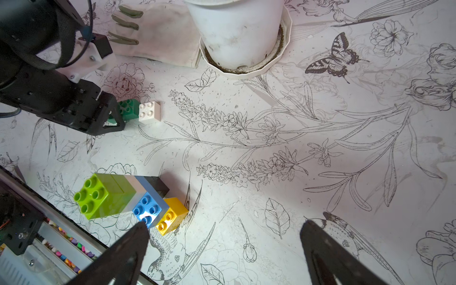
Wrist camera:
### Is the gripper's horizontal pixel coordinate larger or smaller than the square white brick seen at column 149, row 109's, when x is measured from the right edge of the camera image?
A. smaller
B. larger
A. smaller

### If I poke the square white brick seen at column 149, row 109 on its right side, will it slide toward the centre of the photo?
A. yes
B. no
B. no

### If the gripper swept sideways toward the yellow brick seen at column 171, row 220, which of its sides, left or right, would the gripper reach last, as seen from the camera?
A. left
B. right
A. left

